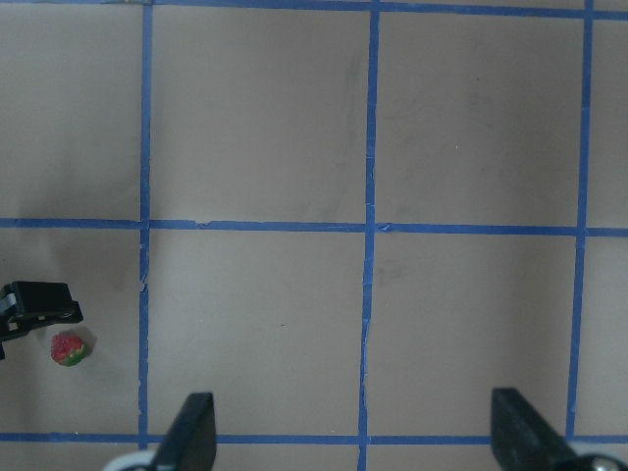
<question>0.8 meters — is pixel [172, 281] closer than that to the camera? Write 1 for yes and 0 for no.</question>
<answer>1</answer>
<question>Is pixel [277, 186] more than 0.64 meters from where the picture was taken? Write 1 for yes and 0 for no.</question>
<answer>0</answer>
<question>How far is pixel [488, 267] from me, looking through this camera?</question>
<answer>0.505 meters</answer>
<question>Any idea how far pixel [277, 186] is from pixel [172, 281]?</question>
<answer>0.153 meters</answer>
